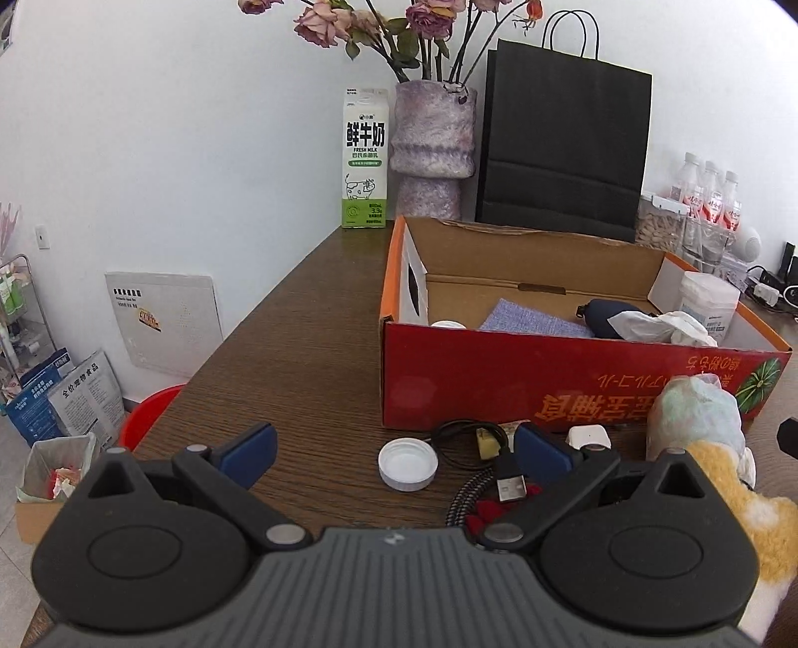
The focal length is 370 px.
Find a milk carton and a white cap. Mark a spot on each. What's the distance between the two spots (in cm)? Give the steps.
Milk carton: pixel (365, 160), depth ≈ 53.1 cm
White cap: pixel (408, 464), depth ≈ 17.7 cm
Offset in the image plane ≈ 33.7 cm
Depth offset = 53.1 - 17.7 = 35.4 cm
Total distance = √(offset in the image plane² + depth offset²) = √(33.7² + 35.4²) = 48.9 cm
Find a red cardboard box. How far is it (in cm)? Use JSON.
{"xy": [499, 384], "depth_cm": 18.4}
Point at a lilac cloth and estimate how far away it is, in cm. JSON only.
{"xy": [531, 322], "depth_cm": 31.6}
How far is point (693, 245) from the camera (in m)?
0.47
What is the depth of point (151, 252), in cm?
78.2
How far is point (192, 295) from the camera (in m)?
0.82
